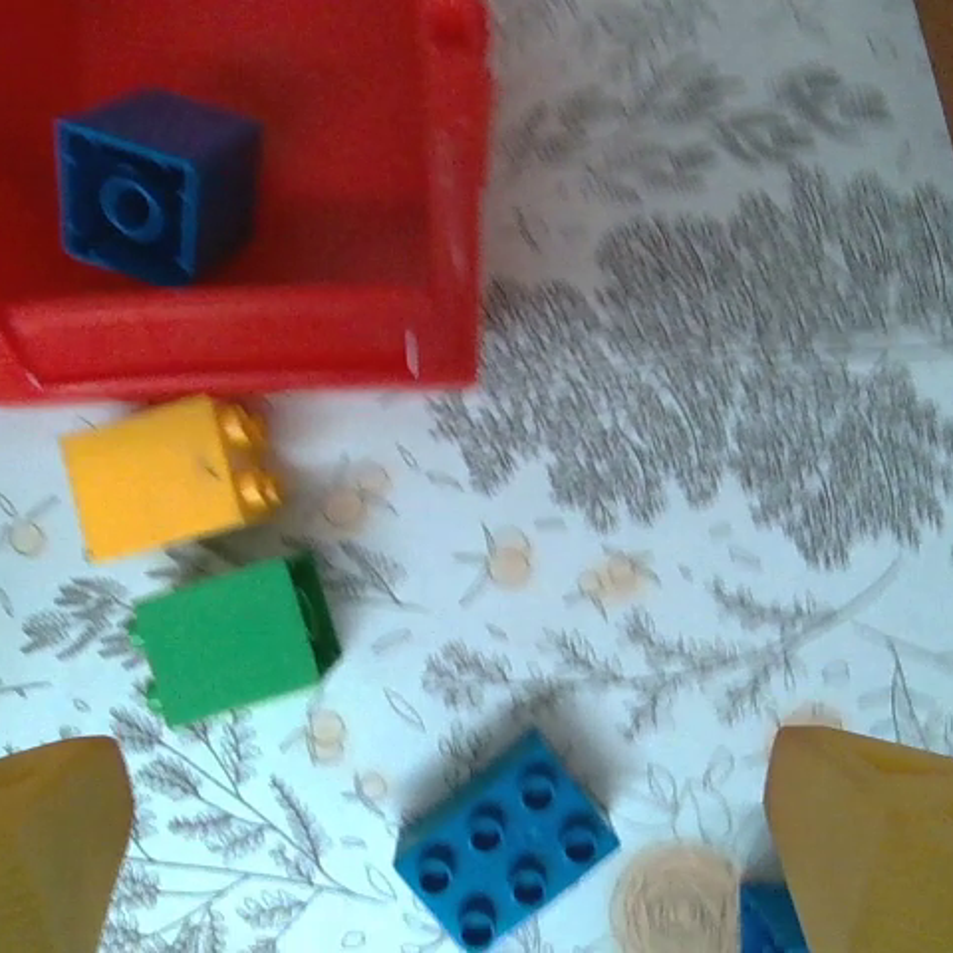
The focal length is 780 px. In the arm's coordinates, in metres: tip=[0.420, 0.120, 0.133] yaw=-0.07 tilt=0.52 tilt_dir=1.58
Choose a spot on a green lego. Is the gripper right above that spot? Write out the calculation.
Green lego: at (233, 638)
Going straight down, the gripper lands at: (466, 641)
Gap right in the picture ≈ -0.053 m
Gap up in the picture ≈ 0.005 m
Picture right, in the arm's axes = (cos(yaw), sin(yaw)) = (cos(-0.07), sin(-0.07)) = (0.998, -0.070)
Picture up, in the arm's axes = (-sin(yaw), cos(yaw)) = (0.070, 0.998)
Move = gap right * picture right + gap up * picture up = -0.053 * (0.998, -0.070) + 0.005 * (0.070, 0.998) = (-0.053, 0.009) m
Goal = tip + move = (0.420, 0.120) + (-0.053, 0.009) = (0.367, 0.129) m
Distance to move = sqrt((-0.053)^2 + 0.009^2) = 0.054 m
Lined up (within 0.02 m)? 0.054 >= 0.02, so no
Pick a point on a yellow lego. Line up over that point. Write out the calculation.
Yellow lego: at (165, 473)
Going straight down, the gripper lands at: (466, 641)
Gap right in the picture ≈ -0.069 m
Gap up in the picture ≈ 0.044 m
Picture right, in the arm's axes = (cos(yaw), sin(yaw)) = (cos(-0.07), sin(-0.07)) = (0.998, -0.070)
Picture up, in the arm's axes = (-sin(yaw), cos(yaw)) = (0.070, 0.998)
Move = gap right * picture right + gap up * picture up = -0.069 * (0.998, -0.070) + 0.044 * (0.070, 0.998) = (-0.066, 0.049) m
Goal = tip + move = (0.420, 0.120) + (-0.066, 0.049) = (0.354, 0.169) m
Distance to move = sqrt((-0.066)^2 + 0.049^2) = 0.082 m
Lined up before moving (within 0.02 m)? 0.082 >= 0.02, so no
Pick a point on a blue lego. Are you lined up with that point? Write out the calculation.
Blue lego: at (505, 838)
Going straight down, the gripper lands at: (466, 641)
Gap right in the picture ≈ 0.009 m
Gap up in the picture ≈ -0.045 m
Picture right, in the arm's axes = (cos(yaw), sin(yaw)) = (cos(-0.07), sin(-0.07)) = (0.998, -0.070)
Picture up, in the arm's axes = (-sin(yaw), cos(yaw)) = (0.070, 0.998)
Move = gap right * picture right + gap up * picture up = 0.009 * (0.998, -0.070) + (-0.045) * (0.070, 0.998) = (0.006, -0.046) m
Goal = tip + move = (0.420, 0.120) + (0.006, -0.046) = (0.426, 0.074) m
Distance to move = sqrt(0.006^2 + (-0.046)^2) = 0.046 m
Lined up (within 0.02 m)? 0.046 >= 0.02, so no
